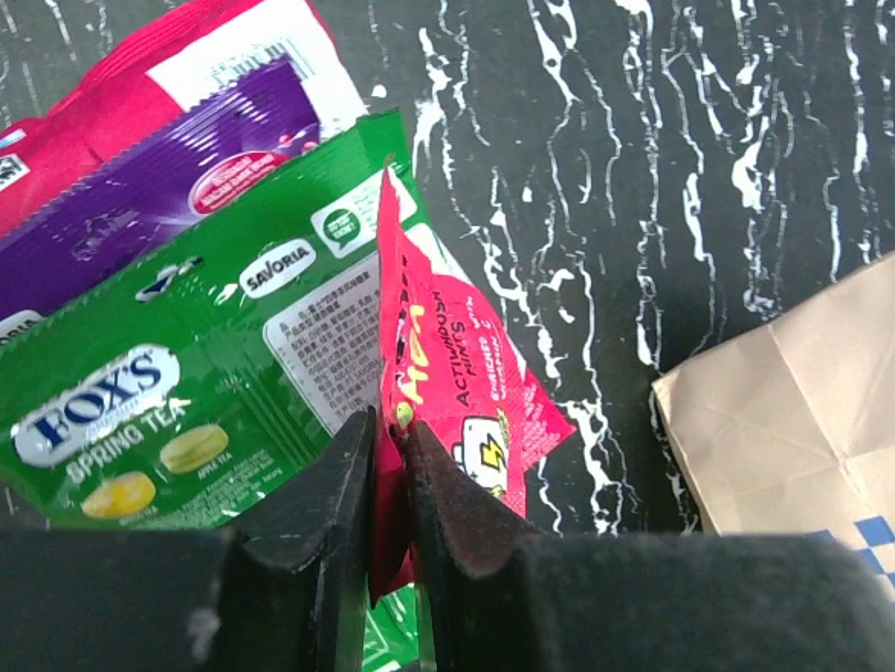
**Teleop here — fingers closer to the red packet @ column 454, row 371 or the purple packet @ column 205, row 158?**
The red packet

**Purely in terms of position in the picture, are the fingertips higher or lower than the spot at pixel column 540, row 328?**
Lower

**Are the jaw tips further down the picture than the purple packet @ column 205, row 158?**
Yes

